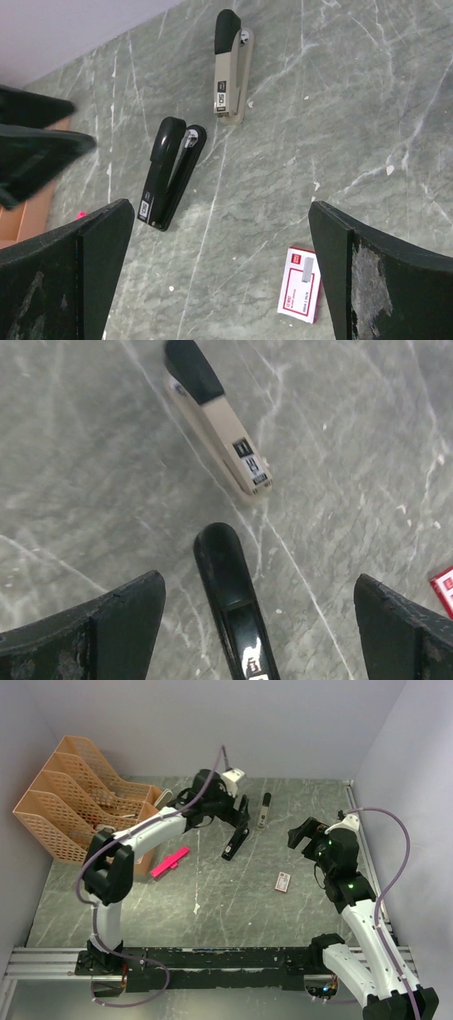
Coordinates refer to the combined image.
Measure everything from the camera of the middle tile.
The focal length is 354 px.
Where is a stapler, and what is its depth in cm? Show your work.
Location: (238, 628)
Edge pixels: (216, 623), (259, 610)
Span in the image = √((259 - 216)² + (623 - 610)²) = 45 px
Real span ≈ 3.4 cm
Depth = focal length · real span / span in the image = 354 · 3.4 / 45 = 26.7 cm
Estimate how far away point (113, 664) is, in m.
0.10
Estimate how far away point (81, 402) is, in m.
0.32
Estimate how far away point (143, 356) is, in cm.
34.2
